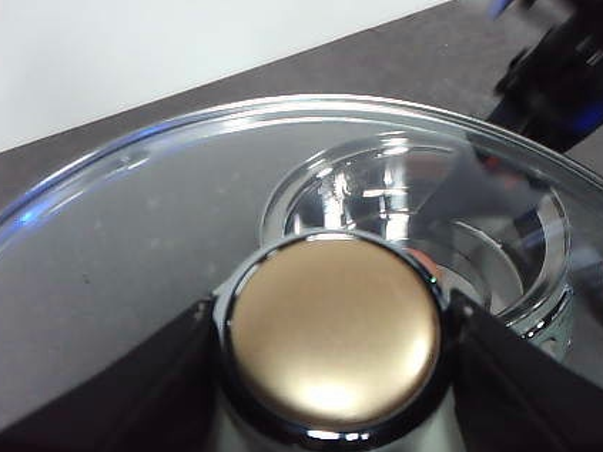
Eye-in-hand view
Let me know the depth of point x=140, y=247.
20.0 cm
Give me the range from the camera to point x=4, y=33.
78.6 cm
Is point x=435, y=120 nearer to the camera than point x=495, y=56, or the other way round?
point x=435, y=120
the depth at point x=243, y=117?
20.8 cm
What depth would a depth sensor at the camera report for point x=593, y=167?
70.6 cm
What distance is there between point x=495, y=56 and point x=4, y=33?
63.9 cm
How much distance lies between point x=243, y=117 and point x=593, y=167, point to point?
60.7 cm
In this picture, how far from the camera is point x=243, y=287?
11.5 cm
